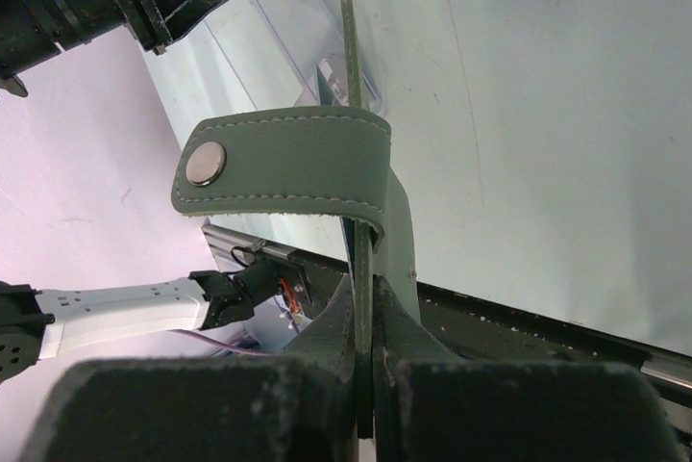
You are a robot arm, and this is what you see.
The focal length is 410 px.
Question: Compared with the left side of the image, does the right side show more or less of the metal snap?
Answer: less

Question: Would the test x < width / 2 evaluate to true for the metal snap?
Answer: yes

